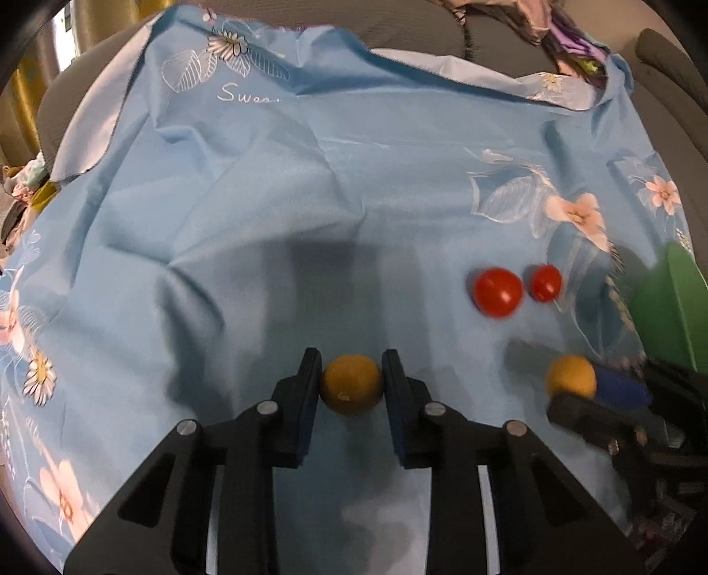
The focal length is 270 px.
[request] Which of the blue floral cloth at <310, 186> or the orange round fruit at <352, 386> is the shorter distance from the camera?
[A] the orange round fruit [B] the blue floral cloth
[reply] [A]
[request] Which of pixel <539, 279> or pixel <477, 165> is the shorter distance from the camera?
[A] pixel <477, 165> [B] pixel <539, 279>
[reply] [B]
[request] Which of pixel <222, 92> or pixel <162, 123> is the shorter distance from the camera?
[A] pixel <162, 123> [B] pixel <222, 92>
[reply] [A]
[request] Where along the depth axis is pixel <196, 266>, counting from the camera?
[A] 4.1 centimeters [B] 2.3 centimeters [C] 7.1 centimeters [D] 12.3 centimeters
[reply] [D]
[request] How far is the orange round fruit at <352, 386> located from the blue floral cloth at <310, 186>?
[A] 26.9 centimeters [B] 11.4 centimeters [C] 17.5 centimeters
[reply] [B]
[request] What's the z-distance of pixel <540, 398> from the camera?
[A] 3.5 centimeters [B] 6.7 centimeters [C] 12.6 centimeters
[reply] [C]
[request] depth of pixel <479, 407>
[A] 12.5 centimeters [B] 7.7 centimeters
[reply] [A]
